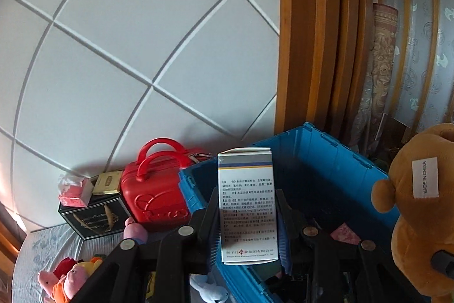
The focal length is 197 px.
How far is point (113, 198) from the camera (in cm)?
49.5
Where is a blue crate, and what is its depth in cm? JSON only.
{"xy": [313, 151], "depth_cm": 58.8}
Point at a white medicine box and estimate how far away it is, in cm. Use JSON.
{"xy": [246, 206], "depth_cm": 10.2}
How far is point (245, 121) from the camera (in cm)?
79.1
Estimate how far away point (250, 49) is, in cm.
63.9
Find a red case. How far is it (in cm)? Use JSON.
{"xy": [154, 193], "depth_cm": 49.6}
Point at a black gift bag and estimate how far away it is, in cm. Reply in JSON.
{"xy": [94, 219], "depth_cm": 48.3}
